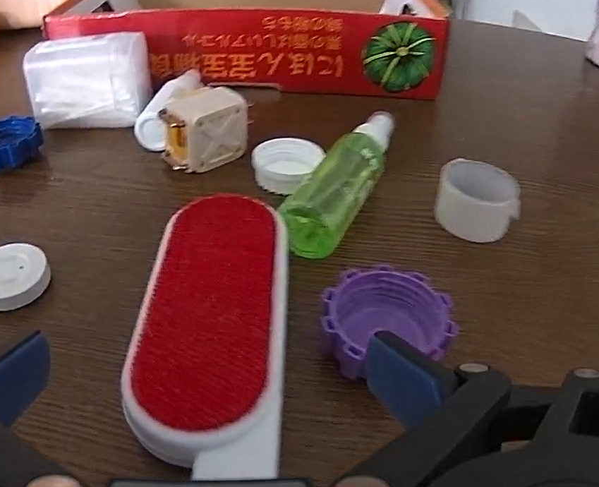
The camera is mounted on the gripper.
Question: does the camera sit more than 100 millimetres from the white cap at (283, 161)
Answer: Yes.

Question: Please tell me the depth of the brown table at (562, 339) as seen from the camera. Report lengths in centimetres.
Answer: 22.1 centimetres.

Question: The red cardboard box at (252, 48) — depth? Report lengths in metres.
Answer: 0.379 metres.

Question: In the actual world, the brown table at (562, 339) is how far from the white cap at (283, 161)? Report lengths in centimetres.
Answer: 17.9 centimetres.

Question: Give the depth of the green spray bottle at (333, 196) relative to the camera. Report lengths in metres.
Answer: 0.251 metres.

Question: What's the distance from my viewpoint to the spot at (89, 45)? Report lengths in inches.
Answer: 12.3 inches.

